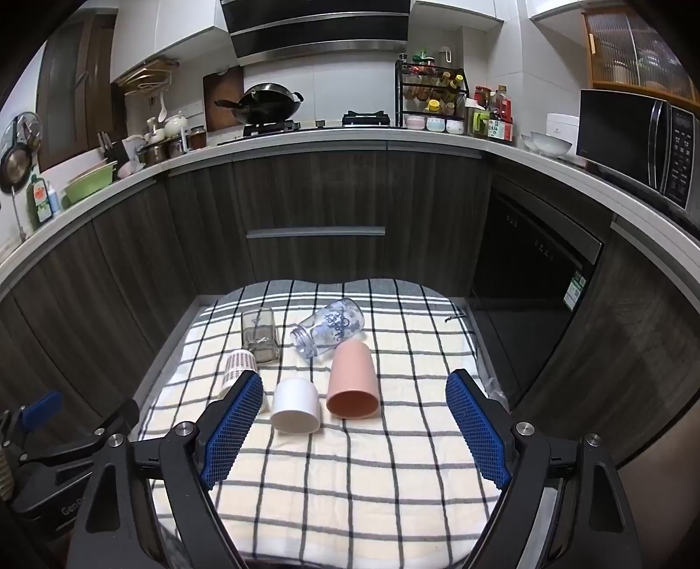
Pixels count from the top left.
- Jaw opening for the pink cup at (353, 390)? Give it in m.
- Roughly 0.067 metres.
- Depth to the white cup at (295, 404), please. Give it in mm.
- The camera is 326 millimetres from the white cup at (295, 404).
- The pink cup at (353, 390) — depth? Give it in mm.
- About 336 millimetres from the camera.
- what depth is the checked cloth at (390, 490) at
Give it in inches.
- I'd estimate 11.1 inches.
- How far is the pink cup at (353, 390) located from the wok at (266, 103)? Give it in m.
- roughly 1.164 metres
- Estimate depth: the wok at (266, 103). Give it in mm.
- It's about 879 millimetres away.
